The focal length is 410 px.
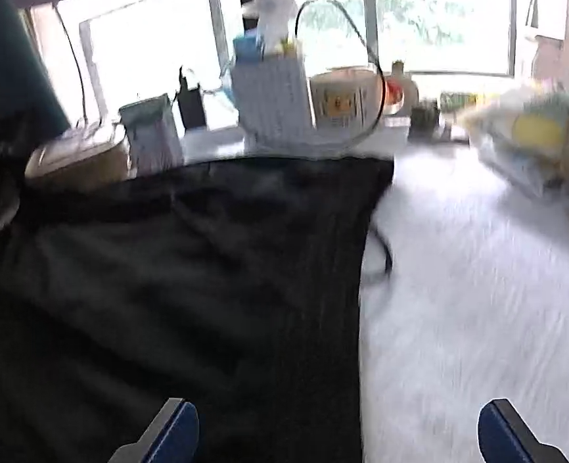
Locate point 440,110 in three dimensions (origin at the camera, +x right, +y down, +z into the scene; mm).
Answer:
(199, -167, 490)

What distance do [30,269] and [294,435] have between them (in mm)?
344

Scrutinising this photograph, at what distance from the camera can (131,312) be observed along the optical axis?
0.269 metres

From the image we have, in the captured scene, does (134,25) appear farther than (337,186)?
Yes

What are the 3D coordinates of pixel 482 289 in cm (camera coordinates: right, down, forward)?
(12.8, 3.5, 23.7)

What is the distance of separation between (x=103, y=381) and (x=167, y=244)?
0.144 m

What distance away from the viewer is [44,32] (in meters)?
1.717

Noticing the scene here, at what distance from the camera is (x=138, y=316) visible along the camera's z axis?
0.263 meters

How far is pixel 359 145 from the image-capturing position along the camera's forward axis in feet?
1.592

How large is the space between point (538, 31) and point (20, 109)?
88.86 inches

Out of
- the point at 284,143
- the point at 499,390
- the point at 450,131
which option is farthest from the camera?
the point at 284,143

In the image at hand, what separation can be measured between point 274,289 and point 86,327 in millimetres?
144

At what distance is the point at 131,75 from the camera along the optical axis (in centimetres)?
208.6

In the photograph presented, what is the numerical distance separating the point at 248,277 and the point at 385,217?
0.435ft

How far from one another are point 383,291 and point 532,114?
19.8cm

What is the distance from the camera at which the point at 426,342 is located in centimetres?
21.2

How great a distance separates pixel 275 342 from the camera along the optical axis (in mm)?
214

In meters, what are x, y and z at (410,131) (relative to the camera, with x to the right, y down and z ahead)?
(0.152, -0.127, 0.473)

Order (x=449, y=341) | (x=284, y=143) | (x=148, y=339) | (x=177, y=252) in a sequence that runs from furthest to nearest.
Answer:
(x=284, y=143), (x=177, y=252), (x=148, y=339), (x=449, y=341)

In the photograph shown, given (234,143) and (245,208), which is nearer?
(245,208)

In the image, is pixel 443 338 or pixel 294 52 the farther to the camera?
pixel 294 52

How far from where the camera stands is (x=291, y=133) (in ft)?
1.733

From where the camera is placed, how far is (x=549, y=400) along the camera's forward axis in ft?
0.518
